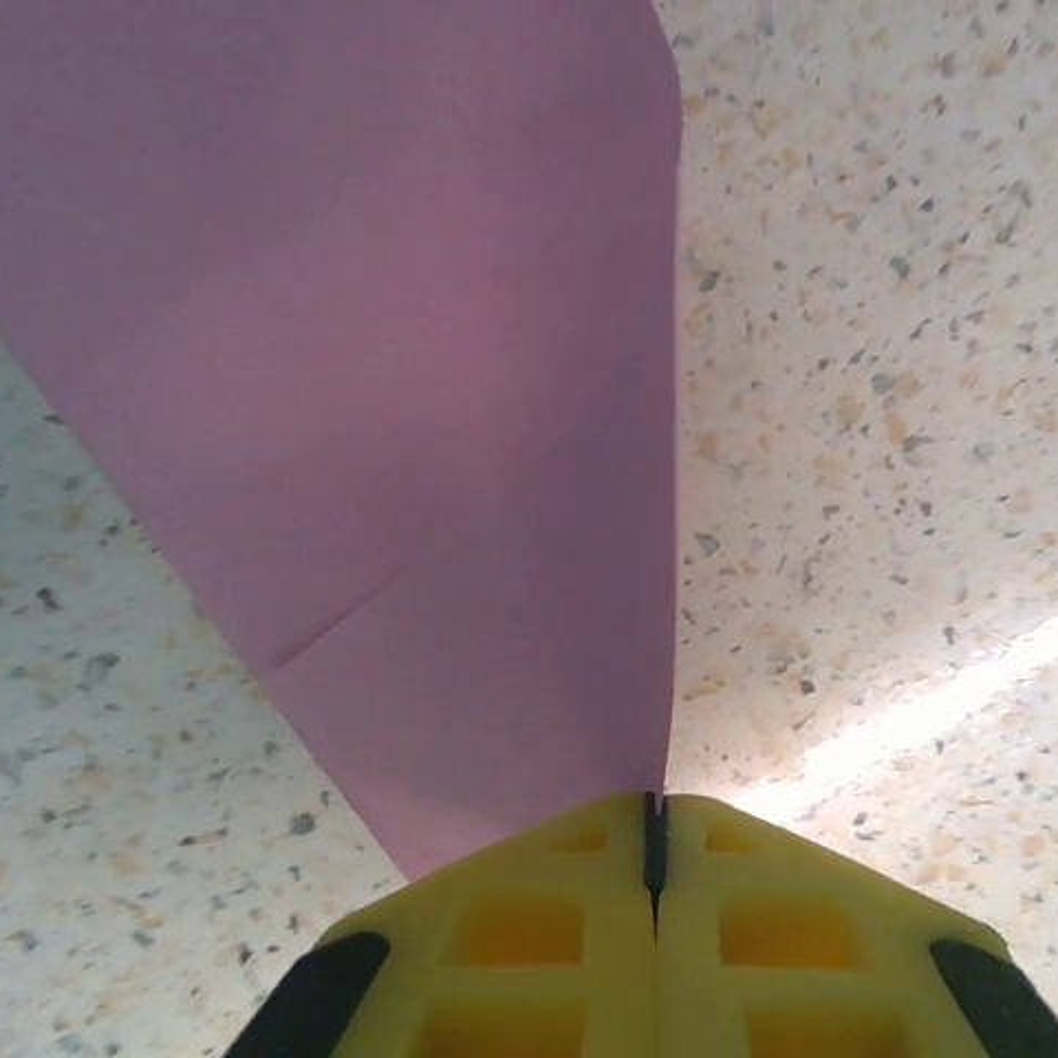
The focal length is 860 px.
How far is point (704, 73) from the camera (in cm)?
11.4
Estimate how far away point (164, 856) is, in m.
0.127
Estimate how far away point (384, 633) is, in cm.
12.3
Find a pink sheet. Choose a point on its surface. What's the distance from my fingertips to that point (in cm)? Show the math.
Where the fingertips would meet: at (657, 843), depth ≈ 9.3 cm
Pink sheet: at (329, 263), depth ≈ 11.6 cm
Ahead = object depth - fingertip depth = 11.6 - 9.3 = 2.3 cm
Right of the fingertips ≈ -4.4 cm
Down from the fingertips ≈ -7.0 cm
Total distance = √(ahead² + right² + down²) = √(2.3² + (-4.4)² + (-7.0)²) = 8.6 cm
